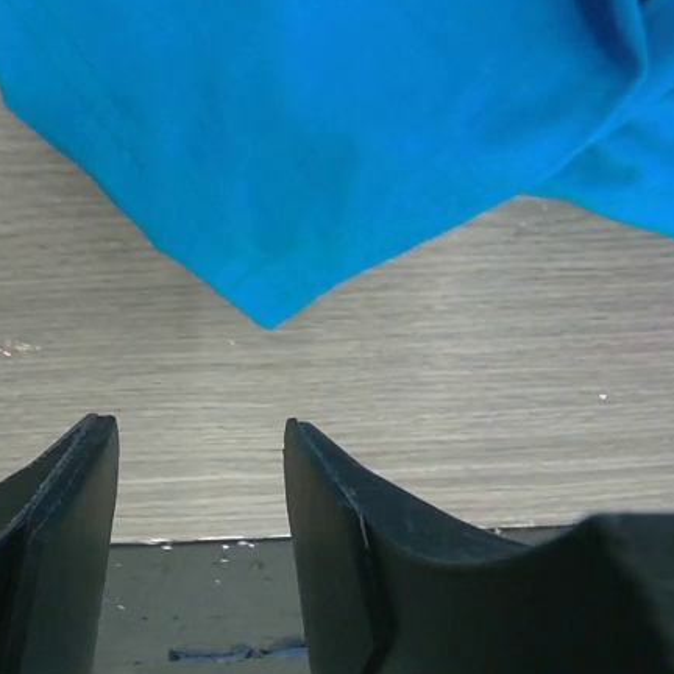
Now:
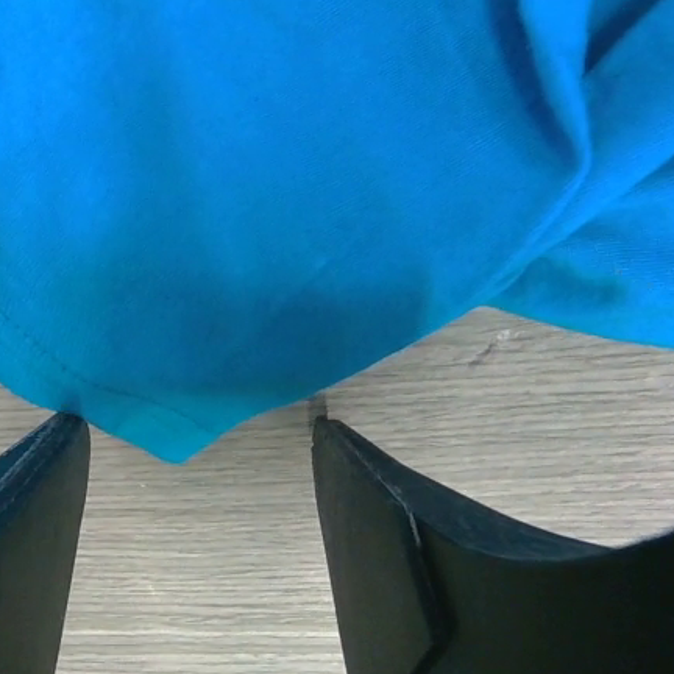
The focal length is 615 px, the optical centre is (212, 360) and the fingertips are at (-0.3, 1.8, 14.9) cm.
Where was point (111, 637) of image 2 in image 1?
[180, 483]
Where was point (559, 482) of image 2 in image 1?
[551, 340]
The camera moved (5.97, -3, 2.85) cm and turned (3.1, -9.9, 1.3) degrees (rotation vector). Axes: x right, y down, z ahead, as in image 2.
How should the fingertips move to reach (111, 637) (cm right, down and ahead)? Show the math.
Same point in image 1: (180, 483)
Lens distortion: small
Corrected for the turn = (180, 483) rotated by (-3.1, 9.9, -1.3) degrees = (290, 518)
Disparity in x = 290 - 111 = 179 px
Pixels from centre = 290 - 212 = 78 px
Depth = (focal length · move right - pixels from centre · move ahead) / disparity = (615 · 5.97 - 78 · 2.85) / 179 = (3671.55 - 222.3) / 179 = 3449.25 / 179 = 19.3 cm
Right of the camera = (x - centre x) · depth / focal length = (111 - 212) · 19.3 / 615 = -3.2 cm
Down from the camera = (y - centre y) · depth / focal length = (637 - 360) · 19.3 / 615 = 8.7 cm
From the fingertips = (right, down, depth) - fingertips = (-3.2, 8.7, 19.3) - (-0.3, 1.8, 14.9) = (-2.9, 6.9, 4.4) cm
Between the fingers? no
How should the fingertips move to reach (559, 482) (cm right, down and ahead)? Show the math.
Same point in image 1: (551, 340)
Lens distortion: small
Corrected for the turn = (551, 340) rotated by (-3.1, 9.9, -1.3) degrees = (705, 363)
Disparity in x = 705 - 559 = 146 px
Pixels from centre = 705 - 212 = 493 px
Depth = (focal length · move right - pixels from centre · move ahead) / disparity = (615 · 5.97 - 493 · 2.85) / 146 = (3671.55 - 1405.05) / 146 = 2266.5 / 146 = 15.5 cm
Right of the camera ≈ 8.9 cm
Down from the camera ≈ 3.1 cm
From the fingertips = (right, down, depth) - fingertips = (8.9, 3.1, 15.5) - (-0.3, 1.8, 14.9) = (9.2, 1.3, 0.6) cm
Between the fingers? no
